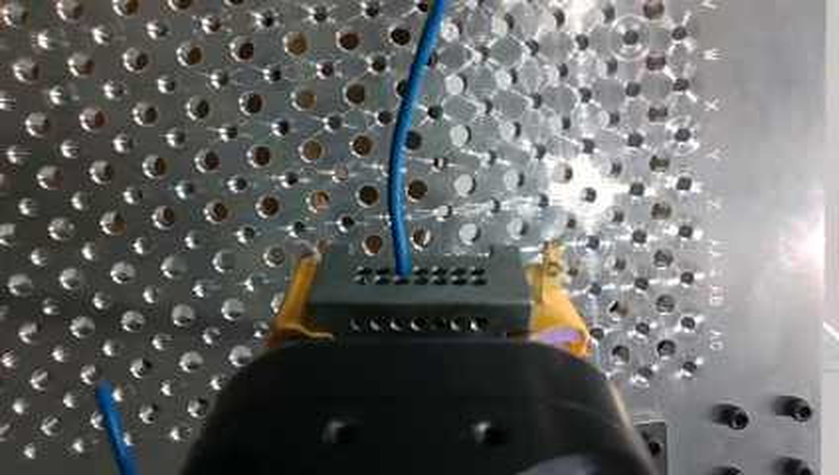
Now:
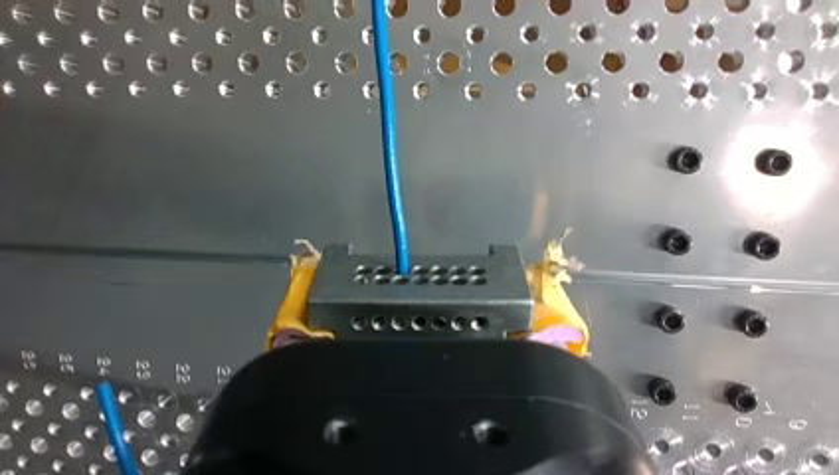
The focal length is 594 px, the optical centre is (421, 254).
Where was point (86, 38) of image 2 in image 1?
out of view
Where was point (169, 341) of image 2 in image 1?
out of view
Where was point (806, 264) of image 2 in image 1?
out of view
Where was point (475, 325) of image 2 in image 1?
moved
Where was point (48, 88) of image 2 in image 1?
out of view
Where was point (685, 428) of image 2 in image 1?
out of view
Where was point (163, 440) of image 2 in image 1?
out of view
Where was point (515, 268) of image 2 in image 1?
on the gripper
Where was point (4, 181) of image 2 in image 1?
out of view
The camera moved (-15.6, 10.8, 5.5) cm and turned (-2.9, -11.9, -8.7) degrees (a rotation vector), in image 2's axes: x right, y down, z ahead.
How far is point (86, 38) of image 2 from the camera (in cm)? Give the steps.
Match in image 1: out of view, so can't triangulate
Depth ≈ 25.0 cm
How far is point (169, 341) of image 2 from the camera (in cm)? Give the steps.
Match in image 1: out of view, so can't triangulate
Depth ≈ 27.2 cm
